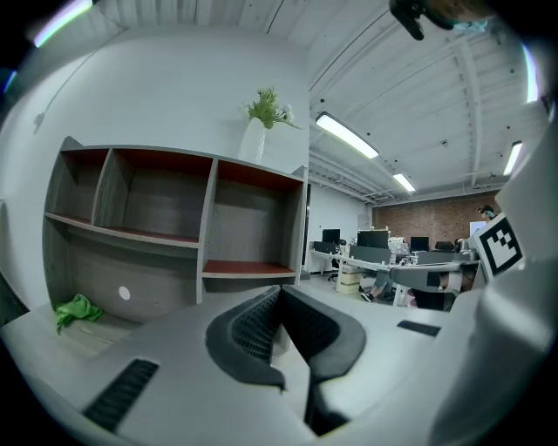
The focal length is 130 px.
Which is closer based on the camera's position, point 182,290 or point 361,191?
point 182,290

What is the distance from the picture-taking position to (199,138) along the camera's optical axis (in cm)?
36.8

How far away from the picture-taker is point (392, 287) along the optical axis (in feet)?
6.596

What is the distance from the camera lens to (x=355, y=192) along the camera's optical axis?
3.754 m

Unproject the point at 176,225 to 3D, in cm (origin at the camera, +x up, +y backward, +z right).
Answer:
(-0.5, -33.7, -30.7)

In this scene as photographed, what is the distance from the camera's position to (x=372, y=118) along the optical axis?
1.349 m

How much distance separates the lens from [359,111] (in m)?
1.323

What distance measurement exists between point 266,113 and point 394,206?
5.006m

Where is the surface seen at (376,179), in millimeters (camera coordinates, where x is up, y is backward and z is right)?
(1174, -2967, 2605)

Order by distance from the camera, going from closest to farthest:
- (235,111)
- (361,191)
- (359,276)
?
(235,111)
(359,276)
(361,191)

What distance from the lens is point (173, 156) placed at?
0.249 m

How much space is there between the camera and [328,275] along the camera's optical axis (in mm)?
3330

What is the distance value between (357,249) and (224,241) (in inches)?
93.34

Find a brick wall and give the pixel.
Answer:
(426,219)

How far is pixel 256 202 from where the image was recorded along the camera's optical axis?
441 millimetres

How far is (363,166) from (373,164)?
24.6cm

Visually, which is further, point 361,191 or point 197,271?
point 361,191

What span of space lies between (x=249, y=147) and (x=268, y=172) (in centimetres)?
10.0
